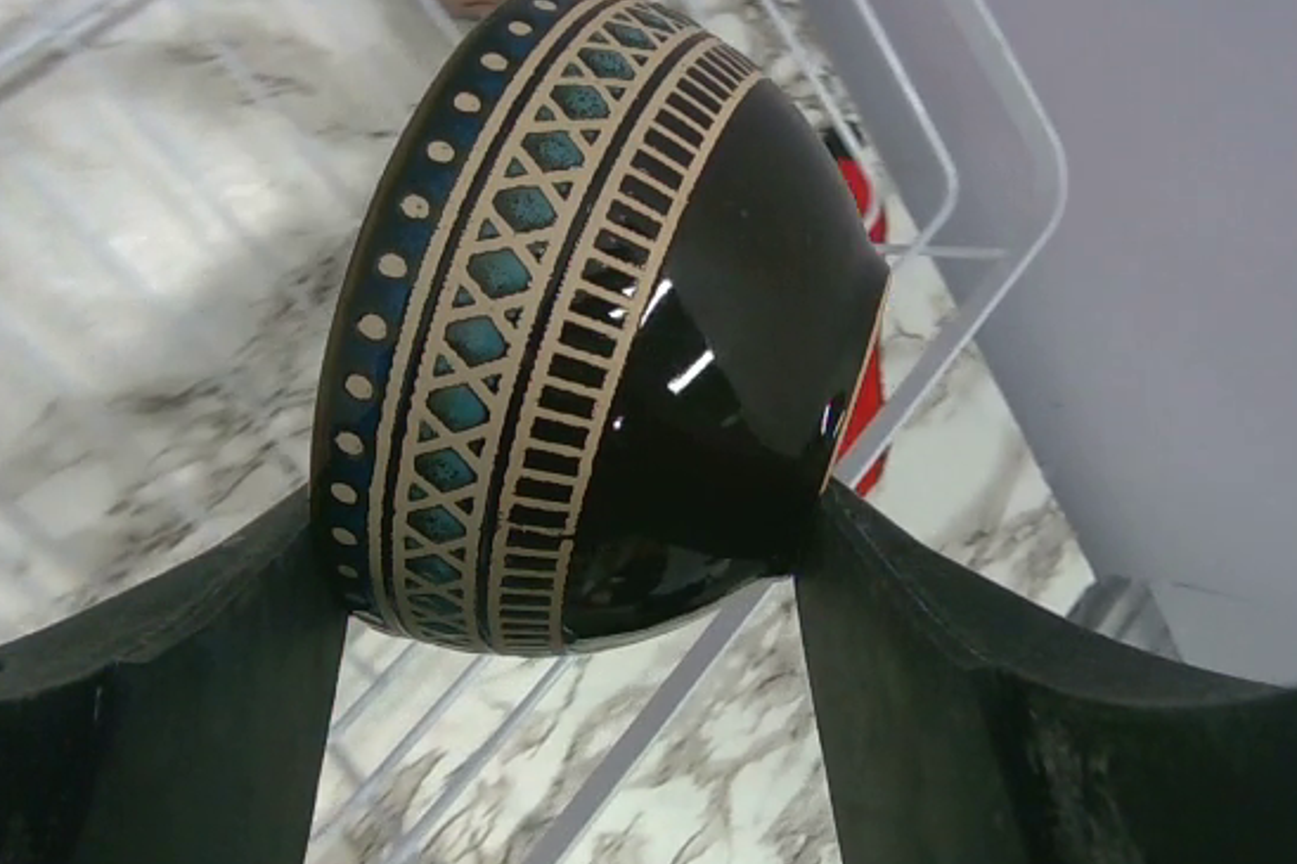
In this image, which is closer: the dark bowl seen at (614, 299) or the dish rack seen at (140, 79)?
Going with the dark bowl.

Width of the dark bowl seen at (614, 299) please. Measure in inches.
About 2.7 in.

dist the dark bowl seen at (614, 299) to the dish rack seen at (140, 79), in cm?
Roughly 22.3 cm in a straight line.

